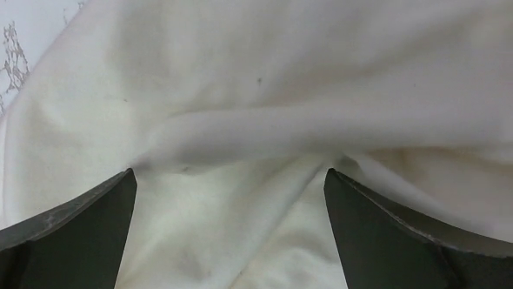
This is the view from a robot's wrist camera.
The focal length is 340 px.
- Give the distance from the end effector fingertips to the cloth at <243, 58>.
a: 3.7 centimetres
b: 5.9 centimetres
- b
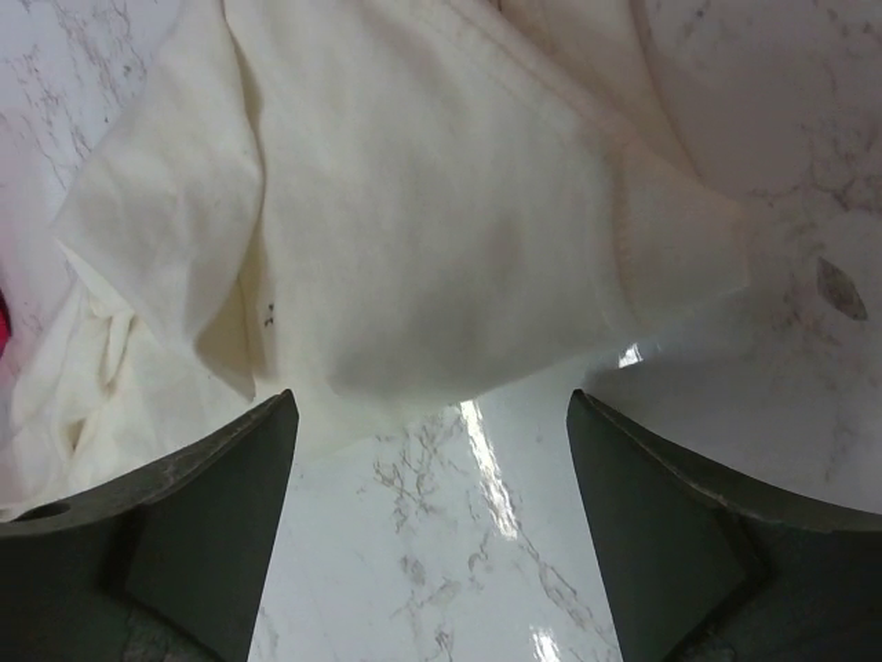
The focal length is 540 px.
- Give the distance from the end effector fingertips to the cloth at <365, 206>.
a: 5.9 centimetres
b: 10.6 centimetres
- a
